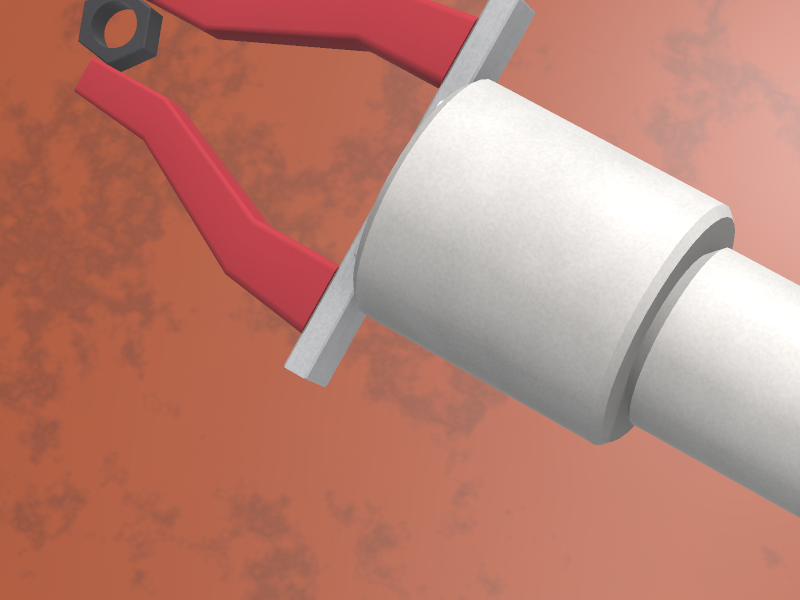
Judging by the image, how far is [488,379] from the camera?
67.2 centimetres

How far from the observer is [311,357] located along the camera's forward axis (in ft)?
2.238

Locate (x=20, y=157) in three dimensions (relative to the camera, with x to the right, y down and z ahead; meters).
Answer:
(-0.244, -0.092, 2.031)

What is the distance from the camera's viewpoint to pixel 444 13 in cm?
68.5

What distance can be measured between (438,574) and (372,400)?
118 millimetres

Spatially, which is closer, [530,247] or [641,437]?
[530,247]

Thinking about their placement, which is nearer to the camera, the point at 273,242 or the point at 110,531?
the point at 273,242

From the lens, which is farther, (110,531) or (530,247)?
(110,531)

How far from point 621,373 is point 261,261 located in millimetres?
87

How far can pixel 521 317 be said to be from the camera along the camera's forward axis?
2.143 feet

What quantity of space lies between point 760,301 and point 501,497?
4.363ft

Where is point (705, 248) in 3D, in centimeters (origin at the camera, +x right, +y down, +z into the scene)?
(6.4, -1.1, 66.3)

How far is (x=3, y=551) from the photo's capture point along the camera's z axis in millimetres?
1968

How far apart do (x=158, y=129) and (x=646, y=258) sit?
0.397ft

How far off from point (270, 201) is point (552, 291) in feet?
4.525

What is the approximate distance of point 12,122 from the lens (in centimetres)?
203.6

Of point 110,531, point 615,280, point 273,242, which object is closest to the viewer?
point 615,280

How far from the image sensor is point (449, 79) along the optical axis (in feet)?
2.241

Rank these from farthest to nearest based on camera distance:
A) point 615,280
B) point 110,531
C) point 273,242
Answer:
point 110,531, point 273,242, point 615,280

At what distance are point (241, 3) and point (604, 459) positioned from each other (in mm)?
1301

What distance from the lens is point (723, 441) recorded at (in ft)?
2.132

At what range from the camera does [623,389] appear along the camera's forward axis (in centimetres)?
66.1

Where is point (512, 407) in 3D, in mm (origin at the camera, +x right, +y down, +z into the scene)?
(71, 68, 1989)
